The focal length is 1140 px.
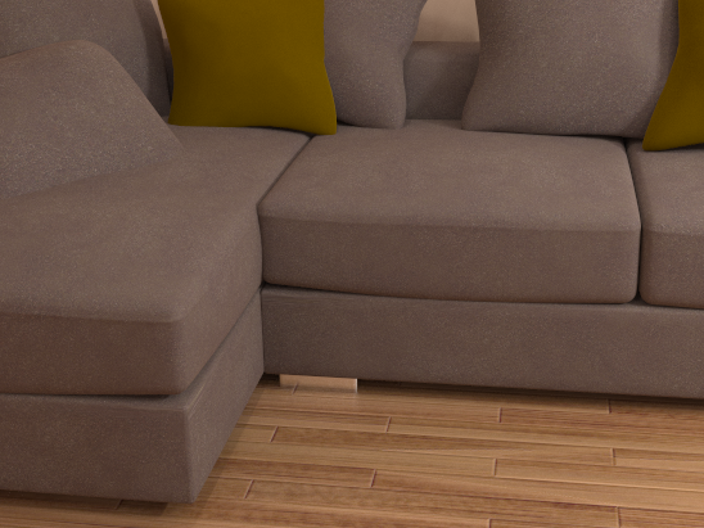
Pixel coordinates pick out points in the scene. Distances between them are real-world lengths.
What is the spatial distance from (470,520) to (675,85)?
149 centimetres

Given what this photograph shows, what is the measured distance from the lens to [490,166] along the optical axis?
3.16m

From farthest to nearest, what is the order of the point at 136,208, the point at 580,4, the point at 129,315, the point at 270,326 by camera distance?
1. the point at 580,4
2. the point at 270,326
3. the point at 136,208
4. the point at 129,315

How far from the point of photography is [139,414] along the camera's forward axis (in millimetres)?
2528

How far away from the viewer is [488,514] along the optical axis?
2.62 metres

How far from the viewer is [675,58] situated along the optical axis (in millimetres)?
3395

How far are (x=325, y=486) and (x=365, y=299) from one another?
0.53 m

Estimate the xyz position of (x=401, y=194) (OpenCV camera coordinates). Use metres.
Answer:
(0.13, -0.18, 3.01)

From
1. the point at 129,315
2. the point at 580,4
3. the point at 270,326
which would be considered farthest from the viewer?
the point at 580,4

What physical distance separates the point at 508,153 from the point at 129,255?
120 centimetres

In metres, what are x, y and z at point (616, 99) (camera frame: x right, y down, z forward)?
(0.80, -0.50, 3.43)

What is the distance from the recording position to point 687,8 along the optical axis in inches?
132

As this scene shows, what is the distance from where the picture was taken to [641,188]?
10.1 ft

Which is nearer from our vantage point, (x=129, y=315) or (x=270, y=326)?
(x=129, y=315)

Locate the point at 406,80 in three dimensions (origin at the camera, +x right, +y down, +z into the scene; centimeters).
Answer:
(18, -62, 381)

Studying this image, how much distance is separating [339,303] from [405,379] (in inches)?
10.9

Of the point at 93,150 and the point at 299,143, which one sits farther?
the point at 299,143

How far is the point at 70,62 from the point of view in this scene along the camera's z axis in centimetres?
325

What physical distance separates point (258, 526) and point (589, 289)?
1019mm

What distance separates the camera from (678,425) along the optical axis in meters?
2.97

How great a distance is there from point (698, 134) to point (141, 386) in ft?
5.79

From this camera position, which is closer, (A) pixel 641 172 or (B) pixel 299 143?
(A) pixel 641 172

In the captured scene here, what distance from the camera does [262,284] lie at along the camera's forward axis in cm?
314
